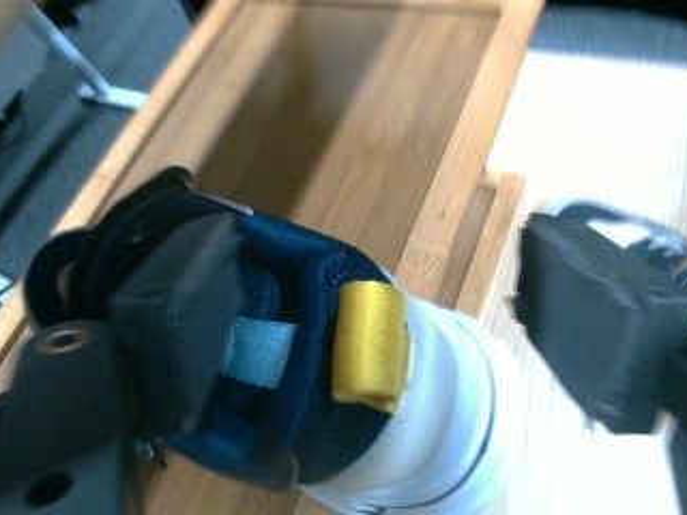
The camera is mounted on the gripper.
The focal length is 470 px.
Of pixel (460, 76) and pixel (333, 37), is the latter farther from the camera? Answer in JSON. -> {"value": true}
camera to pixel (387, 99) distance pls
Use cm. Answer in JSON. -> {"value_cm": 25.5}
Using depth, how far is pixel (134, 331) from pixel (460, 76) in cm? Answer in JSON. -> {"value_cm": 22.8}
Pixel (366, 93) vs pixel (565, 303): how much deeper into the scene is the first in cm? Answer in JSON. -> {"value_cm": 17.6}
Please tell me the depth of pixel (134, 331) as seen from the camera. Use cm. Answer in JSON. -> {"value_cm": 7.1}
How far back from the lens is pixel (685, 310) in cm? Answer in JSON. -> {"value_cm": 6.9}
